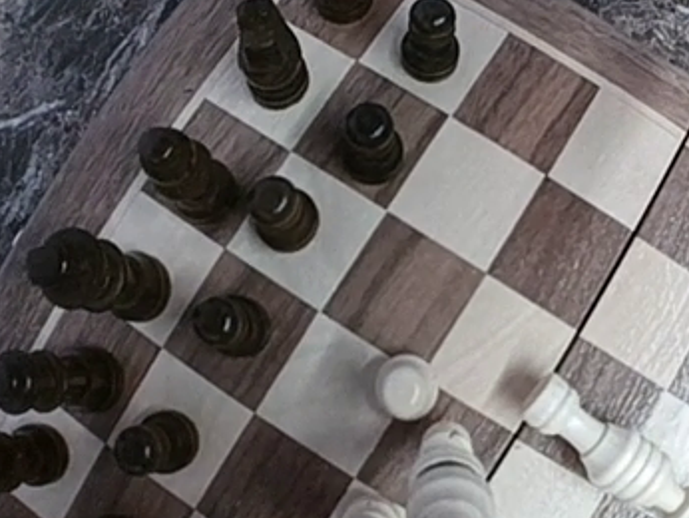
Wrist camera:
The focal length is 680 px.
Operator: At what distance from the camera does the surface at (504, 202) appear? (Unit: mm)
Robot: 172 millimetres
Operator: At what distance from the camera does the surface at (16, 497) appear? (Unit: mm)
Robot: 172 millimetres
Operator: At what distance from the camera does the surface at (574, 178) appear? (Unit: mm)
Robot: 171 millimetres
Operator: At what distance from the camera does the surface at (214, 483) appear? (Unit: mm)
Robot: 168 millimetres
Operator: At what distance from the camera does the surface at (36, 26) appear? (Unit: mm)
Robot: 227 millimetres
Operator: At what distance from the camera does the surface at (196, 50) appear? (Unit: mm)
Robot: 186 millimetres
